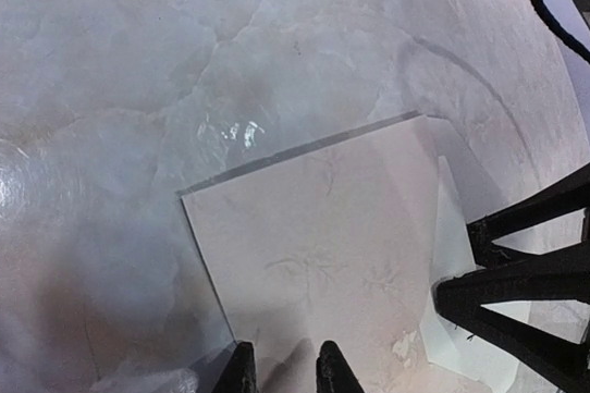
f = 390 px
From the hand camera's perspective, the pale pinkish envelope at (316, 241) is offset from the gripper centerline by 1.5 centimetres up.
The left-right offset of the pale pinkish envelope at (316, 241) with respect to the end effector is 0.9 centimetres right.
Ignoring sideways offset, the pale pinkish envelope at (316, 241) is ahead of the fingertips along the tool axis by 3.3 centimetres.
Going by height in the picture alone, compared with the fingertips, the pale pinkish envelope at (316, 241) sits higher.
